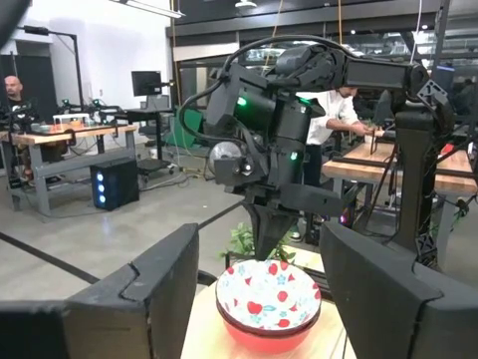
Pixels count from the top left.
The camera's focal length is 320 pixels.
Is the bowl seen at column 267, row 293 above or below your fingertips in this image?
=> below
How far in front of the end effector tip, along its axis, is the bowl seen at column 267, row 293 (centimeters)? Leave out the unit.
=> 23.4
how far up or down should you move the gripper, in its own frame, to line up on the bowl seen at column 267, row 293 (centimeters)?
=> down 21.2
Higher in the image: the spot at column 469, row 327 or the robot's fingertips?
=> the robot's fingertips
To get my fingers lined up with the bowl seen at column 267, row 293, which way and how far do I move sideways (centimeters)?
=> right 3.2
